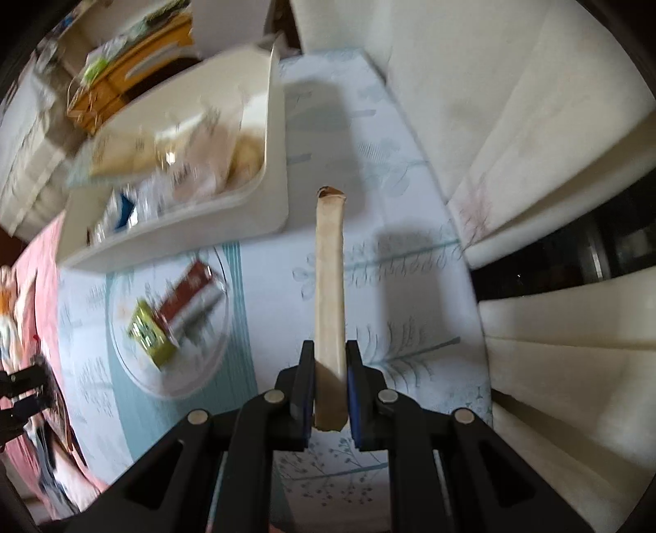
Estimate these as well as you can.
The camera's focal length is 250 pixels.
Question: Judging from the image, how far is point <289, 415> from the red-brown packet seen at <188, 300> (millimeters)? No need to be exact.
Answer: ~187 millimeters

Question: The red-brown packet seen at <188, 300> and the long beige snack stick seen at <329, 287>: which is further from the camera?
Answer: The red-brown packet

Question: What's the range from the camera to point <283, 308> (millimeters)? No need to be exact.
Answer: ~218 millimeters

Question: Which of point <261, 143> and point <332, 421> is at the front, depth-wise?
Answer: Point <332, 421>

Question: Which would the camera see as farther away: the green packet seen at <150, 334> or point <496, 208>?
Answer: The green packet seen at <150, 334>

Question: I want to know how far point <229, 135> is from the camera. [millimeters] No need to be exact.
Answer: ~173 millimeters

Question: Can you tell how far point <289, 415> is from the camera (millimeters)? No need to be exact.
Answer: ~73 millimeters

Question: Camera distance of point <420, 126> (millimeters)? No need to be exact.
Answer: ~206 millimeters

